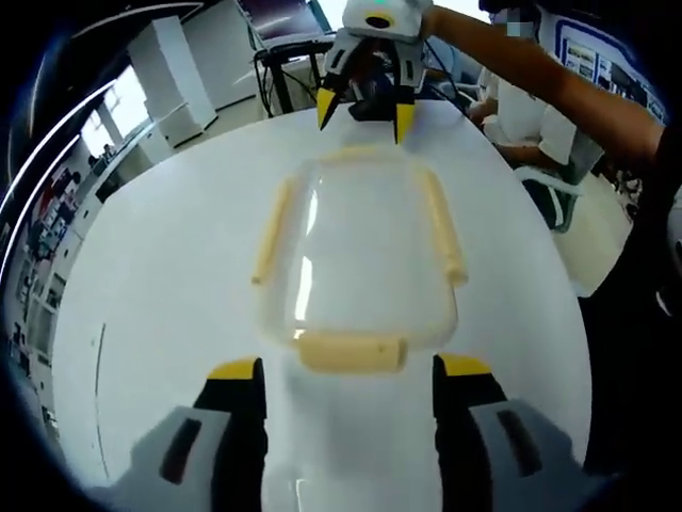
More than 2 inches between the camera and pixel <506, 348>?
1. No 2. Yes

2.

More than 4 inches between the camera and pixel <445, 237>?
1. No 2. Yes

2.

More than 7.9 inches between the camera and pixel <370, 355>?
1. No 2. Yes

1.

